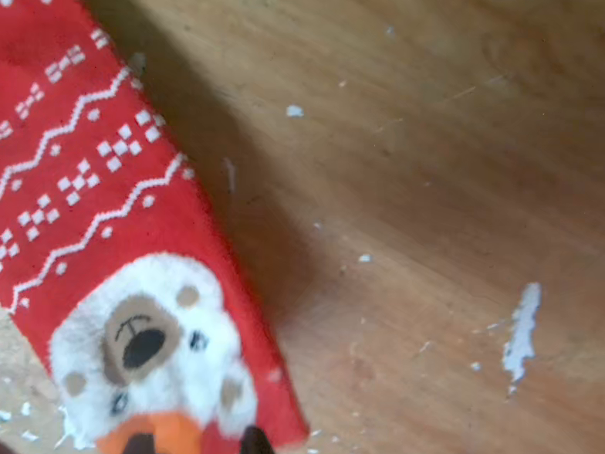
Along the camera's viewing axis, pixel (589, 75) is 0.159 m out.
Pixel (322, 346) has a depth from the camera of 0.173 m.
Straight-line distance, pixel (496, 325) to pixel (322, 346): 0.051 m.
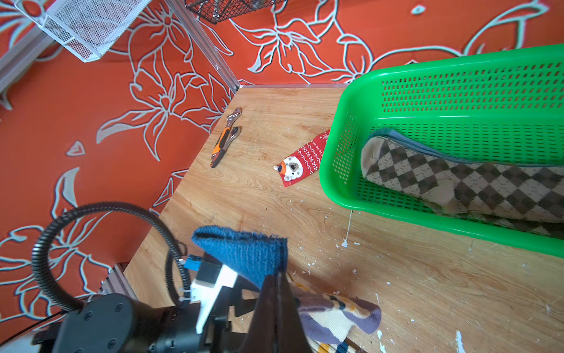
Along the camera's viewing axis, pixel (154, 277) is 0.534 m out.
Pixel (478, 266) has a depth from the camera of 0.272 m.
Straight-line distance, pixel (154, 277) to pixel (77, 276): 0.252 m.
